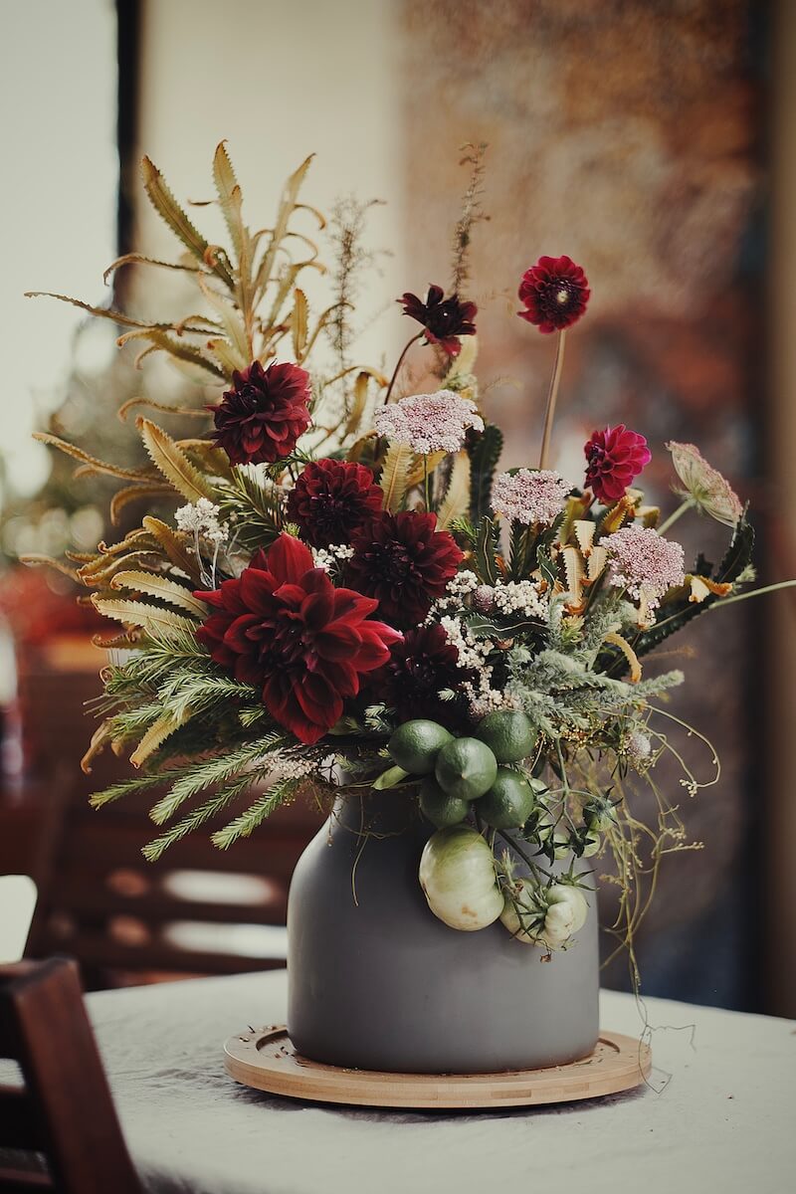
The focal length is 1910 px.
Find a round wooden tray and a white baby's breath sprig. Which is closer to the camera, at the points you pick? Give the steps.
Round wooden tray: at (432, 1091), depth ≈ 112.2 cm
White baby's breath sprig: at (204, 529), depth ≈ 129.2 cm
Comparison: 112.2 < 129.2
Answer: round wooden tray
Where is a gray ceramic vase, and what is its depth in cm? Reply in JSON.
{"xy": [419, 963], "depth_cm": 114.6}
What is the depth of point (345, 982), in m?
1.162
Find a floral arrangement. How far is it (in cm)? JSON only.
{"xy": [394, 580], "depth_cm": 115.7}
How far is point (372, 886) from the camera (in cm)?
116.6
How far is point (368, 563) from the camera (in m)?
1.164
